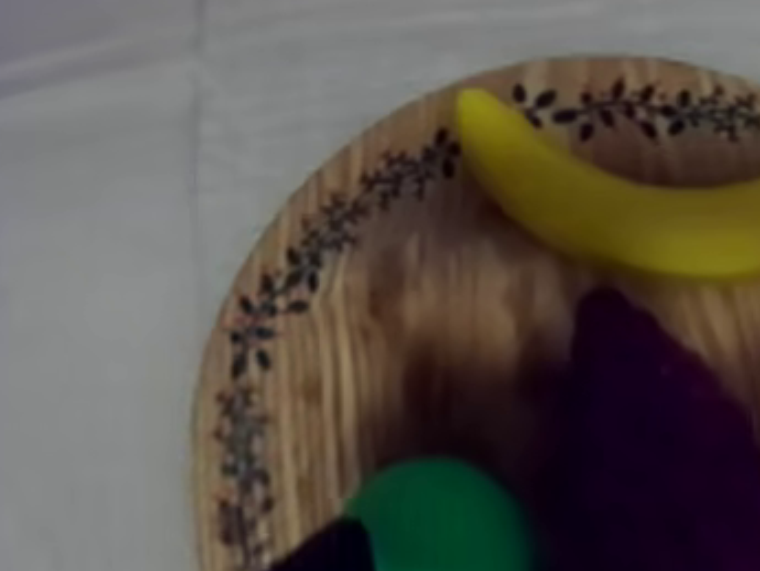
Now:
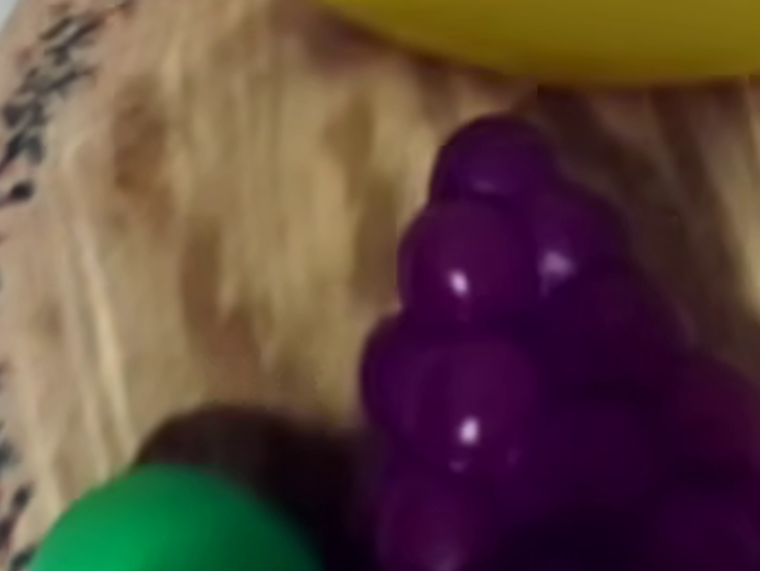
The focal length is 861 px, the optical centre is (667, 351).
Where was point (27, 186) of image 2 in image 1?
[303, 304]
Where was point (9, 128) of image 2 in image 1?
[292, 265]
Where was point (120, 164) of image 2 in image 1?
[371, 300]
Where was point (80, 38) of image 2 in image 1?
[349, 217]
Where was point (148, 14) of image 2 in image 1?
[398, 211]
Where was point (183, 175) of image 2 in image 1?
[412, 311]
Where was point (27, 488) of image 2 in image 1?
[273, 499]
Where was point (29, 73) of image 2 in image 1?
[312, 233]
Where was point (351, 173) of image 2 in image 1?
[519, 322]
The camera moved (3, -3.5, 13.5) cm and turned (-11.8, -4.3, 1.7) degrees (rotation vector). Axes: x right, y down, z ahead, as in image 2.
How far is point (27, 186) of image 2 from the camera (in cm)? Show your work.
Same point in image 1: (303, 304)
Lens distortion: too large to triangulate
Depth by eye ≈ 14.4 cm
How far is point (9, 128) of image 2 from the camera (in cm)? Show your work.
Same point in image 1: (292, 265)
Lens distortion: too large to triangulate
Depth by eye ≈ 14.2 cm
